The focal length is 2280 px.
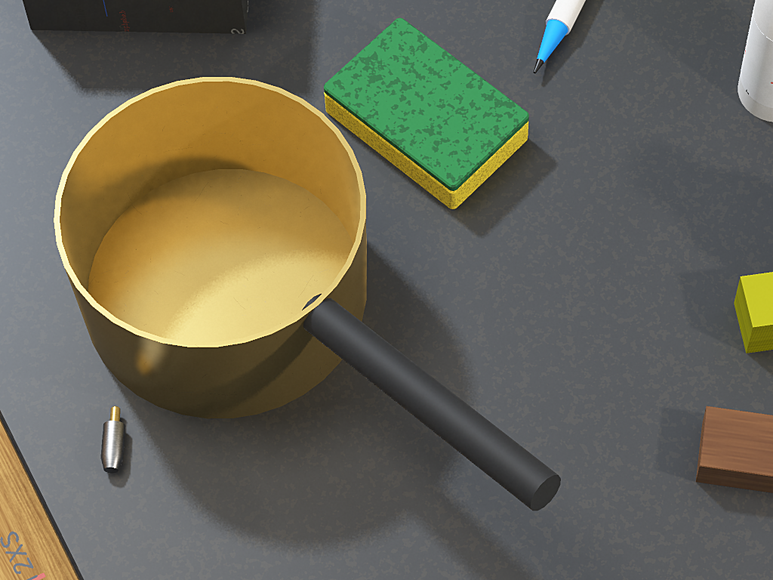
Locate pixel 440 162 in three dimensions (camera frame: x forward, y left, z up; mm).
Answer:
(1328, -31, 74)

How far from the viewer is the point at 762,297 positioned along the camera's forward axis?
50.27 inches

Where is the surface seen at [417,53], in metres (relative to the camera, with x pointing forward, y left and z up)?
(1.365, -0.019, 0.142)

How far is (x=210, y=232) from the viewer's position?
4.388 ft

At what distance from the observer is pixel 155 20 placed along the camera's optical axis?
4.587 feet

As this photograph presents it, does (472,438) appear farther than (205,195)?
No

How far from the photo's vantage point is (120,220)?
1.34 meters

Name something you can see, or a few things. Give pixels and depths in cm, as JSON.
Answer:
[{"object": "pot", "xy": [240, 257], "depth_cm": 132.9}]

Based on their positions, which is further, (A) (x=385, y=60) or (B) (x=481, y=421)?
(A) (x=385, y=60)

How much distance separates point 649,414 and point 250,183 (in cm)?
27.4

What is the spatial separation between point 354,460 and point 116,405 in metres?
0.14

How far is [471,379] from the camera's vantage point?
1293mm

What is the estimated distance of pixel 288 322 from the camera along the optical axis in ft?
3.96

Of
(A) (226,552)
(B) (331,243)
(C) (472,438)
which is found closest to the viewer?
(C) (472,438)

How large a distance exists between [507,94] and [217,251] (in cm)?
20.4

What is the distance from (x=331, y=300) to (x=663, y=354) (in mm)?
206

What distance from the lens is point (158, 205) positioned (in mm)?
1347

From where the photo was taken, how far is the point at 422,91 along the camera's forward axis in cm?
135.2
